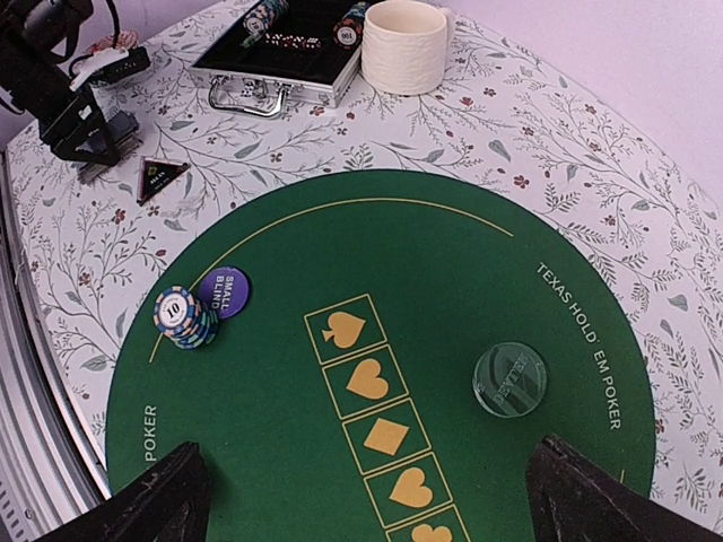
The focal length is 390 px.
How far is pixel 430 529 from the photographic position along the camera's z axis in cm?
23.5

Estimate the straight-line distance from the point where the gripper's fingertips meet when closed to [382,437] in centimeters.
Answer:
18.8

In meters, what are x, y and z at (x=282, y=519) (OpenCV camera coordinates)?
(-0.059, 0.185, 0.239)

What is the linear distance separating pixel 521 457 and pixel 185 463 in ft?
0.847

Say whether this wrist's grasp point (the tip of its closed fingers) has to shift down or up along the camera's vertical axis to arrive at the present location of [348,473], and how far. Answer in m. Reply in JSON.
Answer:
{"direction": "down", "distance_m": 0.097}

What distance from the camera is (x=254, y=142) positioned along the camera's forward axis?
1.280ft

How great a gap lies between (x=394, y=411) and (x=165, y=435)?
0.186 meters

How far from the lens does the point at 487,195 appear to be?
35.5 cm

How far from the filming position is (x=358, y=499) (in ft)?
0.808

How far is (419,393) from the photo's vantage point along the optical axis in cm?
27.9

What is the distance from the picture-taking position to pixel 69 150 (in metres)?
0.311

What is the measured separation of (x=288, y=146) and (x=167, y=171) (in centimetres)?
13.7

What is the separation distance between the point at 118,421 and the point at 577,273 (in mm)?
430

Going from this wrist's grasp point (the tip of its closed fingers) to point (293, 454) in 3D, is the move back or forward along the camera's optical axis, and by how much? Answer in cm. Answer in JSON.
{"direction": "forward", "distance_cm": 16.7}

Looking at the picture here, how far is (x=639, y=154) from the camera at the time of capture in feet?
1.281

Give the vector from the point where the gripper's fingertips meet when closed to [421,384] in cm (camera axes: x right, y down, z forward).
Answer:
(4.3, 3.5, 18.9)

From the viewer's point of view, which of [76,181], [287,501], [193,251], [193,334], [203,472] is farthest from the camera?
[76,181]

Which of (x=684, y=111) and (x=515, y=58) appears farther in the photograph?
(x=515, y=58)

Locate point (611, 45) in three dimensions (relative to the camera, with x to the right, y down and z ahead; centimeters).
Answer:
(31.9, -28.7, 36.6)

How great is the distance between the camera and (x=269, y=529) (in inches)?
9.27

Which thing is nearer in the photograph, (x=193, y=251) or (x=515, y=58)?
(x=193, y=251)

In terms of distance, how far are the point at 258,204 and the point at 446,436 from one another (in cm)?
26.1

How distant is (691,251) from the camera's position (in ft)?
1.088

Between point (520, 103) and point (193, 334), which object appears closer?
point (193, 334)

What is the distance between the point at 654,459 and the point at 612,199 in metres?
0.271

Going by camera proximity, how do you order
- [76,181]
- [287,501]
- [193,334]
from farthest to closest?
1. [76,181]
2. [193,334]
3. [287,501]

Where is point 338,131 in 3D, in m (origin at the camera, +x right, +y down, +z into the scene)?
(-0.027, -0.147, 0.394)
